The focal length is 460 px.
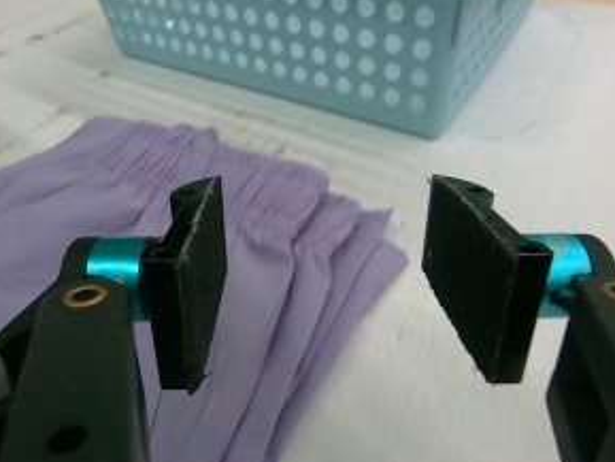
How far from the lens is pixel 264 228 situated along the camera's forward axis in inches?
7.70

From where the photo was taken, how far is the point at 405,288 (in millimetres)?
198

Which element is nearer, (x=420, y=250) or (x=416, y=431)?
(x=416, y=431)

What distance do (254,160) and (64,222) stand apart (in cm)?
9.2

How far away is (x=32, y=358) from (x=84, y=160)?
19.8 cm

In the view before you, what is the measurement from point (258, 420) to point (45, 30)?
0.428m

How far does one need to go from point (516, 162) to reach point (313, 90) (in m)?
0.121

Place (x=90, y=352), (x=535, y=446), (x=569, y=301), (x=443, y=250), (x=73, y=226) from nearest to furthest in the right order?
(x=90, y=352) < (x=569, y=301) < (x=443, y=250) < (x=535, y=446) < (x=73, y=226)

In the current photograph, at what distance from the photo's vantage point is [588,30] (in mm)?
337

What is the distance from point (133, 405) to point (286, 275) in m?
0.126

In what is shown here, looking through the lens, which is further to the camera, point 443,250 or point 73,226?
point 73,226

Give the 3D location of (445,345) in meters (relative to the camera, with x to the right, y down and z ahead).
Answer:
(0.053, 0.044, 0.179)

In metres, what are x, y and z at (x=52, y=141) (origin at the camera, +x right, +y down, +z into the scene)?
(-0.165, -0.058, 0.291)

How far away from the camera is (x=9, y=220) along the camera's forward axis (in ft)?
0.653

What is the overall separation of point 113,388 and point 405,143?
23.4 cm

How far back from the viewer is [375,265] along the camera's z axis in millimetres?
196

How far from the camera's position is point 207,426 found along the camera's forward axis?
15.1cm

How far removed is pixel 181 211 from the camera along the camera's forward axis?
0.316 feet

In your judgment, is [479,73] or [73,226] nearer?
[73,226]

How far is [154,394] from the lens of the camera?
0.157 m

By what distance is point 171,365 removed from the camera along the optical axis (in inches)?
3.29

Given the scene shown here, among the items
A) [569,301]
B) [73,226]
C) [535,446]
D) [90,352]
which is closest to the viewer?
[90,352]

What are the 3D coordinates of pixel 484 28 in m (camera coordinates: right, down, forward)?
(0.094, -0.108, 0.251)
